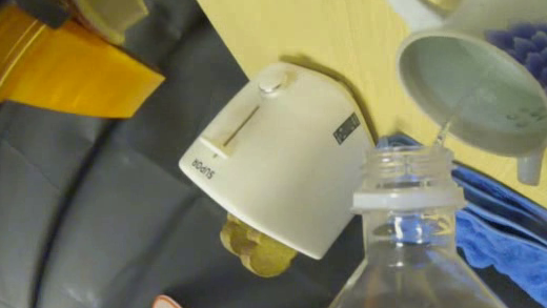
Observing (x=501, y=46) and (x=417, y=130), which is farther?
(x=417, y=130)

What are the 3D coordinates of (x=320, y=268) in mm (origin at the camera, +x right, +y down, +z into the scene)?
(58, 172, 422)

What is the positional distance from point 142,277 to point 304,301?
0.241 meters

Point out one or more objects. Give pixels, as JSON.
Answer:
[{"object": "teapot", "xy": [515, 71]}]

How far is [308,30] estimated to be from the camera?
11.95 inches

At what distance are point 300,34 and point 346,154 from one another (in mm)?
150

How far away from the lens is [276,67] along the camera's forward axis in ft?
1.152

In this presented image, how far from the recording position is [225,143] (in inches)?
12.13

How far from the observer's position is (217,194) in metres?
0.290

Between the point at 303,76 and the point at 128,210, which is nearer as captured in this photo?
the point at 303,76

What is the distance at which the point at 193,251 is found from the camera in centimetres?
44.9

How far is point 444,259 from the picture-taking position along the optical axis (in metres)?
0.079

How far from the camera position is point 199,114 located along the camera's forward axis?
0.508 meters

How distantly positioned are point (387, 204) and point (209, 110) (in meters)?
0.462

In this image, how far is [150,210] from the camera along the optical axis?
1.489 ft

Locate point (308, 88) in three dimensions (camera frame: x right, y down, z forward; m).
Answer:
(0.030, -0.072, 0.326)

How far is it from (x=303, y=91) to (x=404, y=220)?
0.846 feet

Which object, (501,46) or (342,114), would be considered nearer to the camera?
(501,46)
